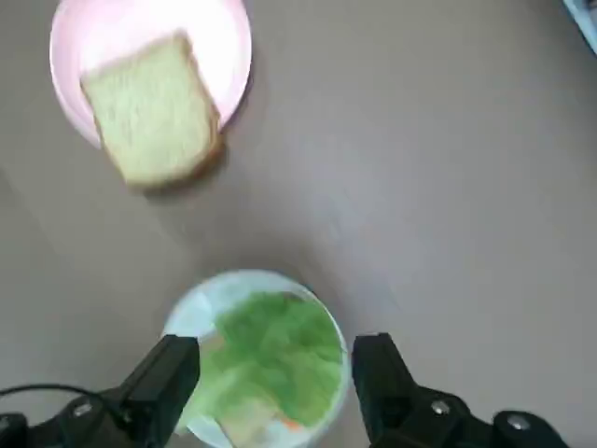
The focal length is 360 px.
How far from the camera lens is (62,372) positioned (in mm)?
384

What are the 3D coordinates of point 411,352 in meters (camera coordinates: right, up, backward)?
(0.111, -0.126, -0.363)

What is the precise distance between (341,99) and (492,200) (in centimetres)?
18.0

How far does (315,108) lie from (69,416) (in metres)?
0.330

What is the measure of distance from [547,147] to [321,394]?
319 mm

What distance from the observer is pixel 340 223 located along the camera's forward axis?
364 mm

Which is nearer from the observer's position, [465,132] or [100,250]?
[465,132]

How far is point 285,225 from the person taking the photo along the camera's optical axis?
0.367 meters

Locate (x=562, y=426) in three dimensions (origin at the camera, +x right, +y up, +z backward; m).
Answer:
(0.259, -0.197, -0.356)

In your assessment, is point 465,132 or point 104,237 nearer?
point 465,132

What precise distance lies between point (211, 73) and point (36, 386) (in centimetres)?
37.8

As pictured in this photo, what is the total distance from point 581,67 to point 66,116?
52.3 cm

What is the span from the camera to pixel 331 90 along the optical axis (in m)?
0.362

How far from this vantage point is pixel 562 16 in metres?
0.348

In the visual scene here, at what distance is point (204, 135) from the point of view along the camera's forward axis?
31.9cm

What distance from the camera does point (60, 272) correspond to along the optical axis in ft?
1.252

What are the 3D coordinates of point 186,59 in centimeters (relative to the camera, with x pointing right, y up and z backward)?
(-10.9, 15.9, -33.8)

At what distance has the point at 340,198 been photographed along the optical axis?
36.4 cm

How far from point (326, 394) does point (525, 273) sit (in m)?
0.228

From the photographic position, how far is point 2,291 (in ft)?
1.264
